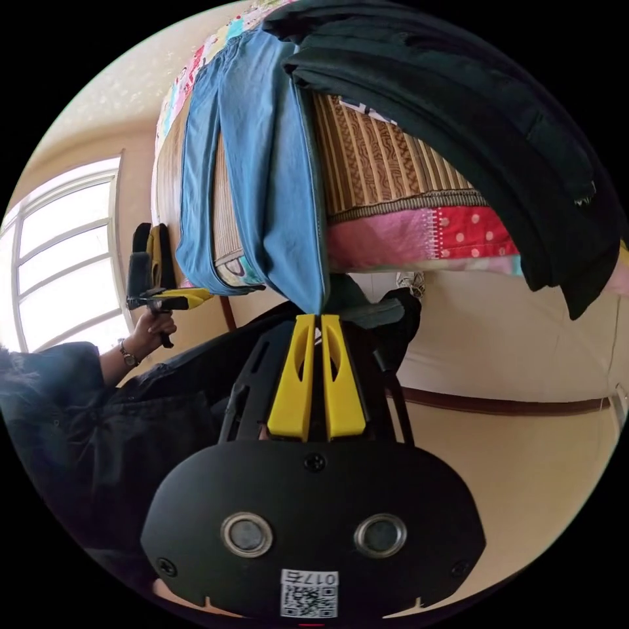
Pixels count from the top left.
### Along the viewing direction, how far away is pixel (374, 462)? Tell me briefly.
43 mm.

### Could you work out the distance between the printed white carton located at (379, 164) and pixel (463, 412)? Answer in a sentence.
I don't see a printed white carton.

